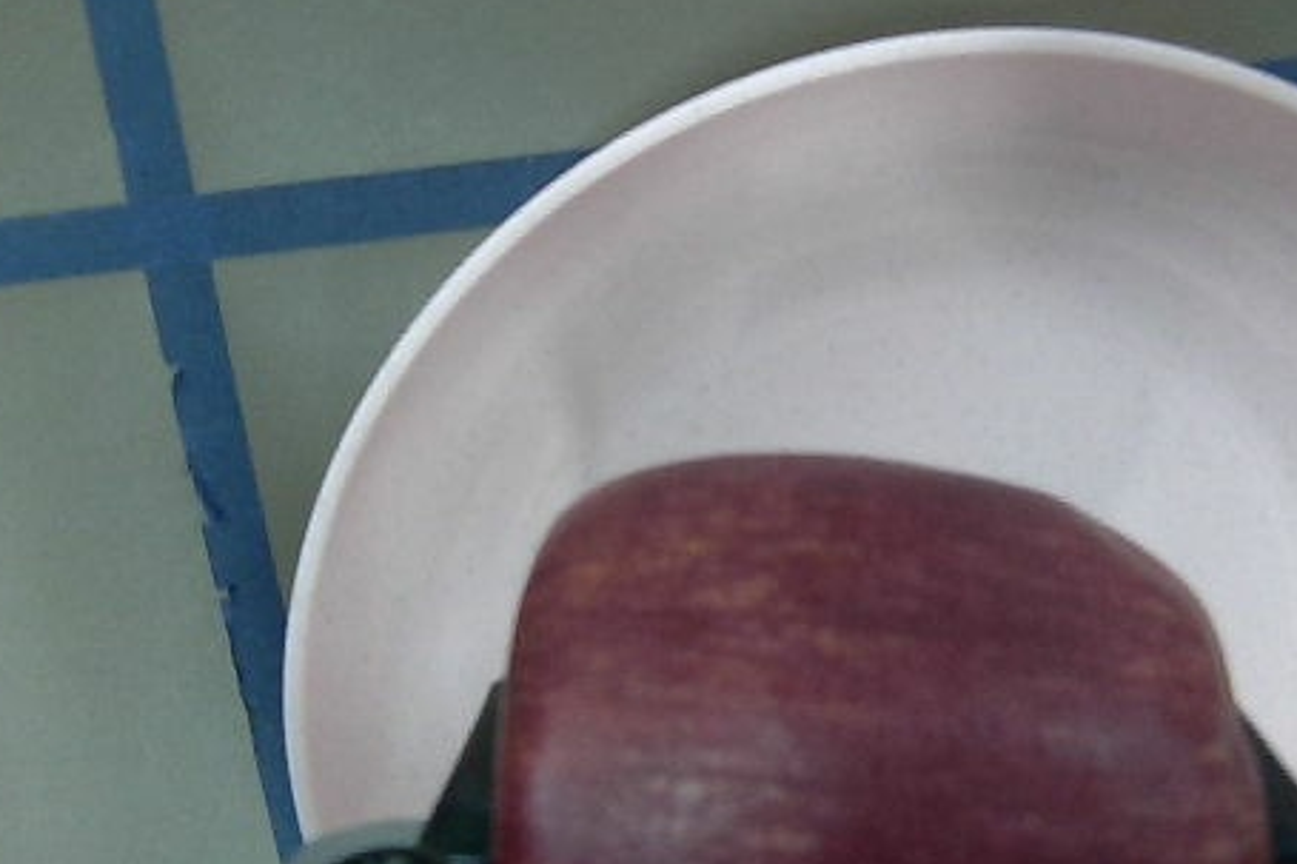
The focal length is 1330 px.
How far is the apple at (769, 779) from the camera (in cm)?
11.6
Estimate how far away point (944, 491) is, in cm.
12.8
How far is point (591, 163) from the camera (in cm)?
17.2
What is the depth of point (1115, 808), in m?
0.109
